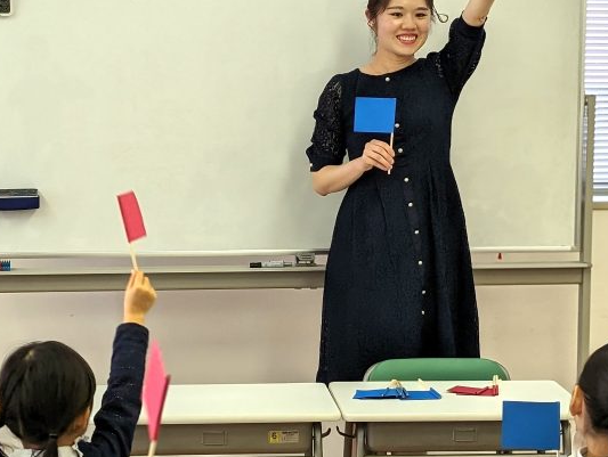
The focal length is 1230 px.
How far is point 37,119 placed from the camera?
4.01 meters

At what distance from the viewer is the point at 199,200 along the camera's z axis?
4122 mm

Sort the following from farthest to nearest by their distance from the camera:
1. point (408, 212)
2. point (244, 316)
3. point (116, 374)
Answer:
point (244, 316) → point (408, 212) → point (116, 374)

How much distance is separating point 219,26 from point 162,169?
1.67 ft

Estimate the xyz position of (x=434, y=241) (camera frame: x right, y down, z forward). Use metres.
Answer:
(0.40, 0.04, 3.81)

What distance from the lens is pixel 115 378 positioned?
2.19 metres

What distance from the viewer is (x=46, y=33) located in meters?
4.00

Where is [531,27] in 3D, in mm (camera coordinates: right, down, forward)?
(773, -683, 4202)

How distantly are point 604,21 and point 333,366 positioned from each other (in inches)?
70.9

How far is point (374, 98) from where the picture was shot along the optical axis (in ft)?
11.5

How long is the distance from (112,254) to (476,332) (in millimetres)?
1219

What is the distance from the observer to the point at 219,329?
4.58 meters

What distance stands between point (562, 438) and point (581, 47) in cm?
154

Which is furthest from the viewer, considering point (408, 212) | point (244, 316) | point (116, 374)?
point (244, 316)

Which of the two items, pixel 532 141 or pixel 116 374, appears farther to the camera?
pixel 532 141

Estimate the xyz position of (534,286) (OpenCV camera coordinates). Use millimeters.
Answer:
(880, 222, 4676)

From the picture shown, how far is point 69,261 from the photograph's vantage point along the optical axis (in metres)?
4.24

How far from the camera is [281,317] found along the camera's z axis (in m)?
4.61

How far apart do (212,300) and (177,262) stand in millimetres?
275

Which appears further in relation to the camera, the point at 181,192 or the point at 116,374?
the point at 181,192

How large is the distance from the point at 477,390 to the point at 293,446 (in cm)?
54

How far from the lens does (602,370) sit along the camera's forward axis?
2.18 metres
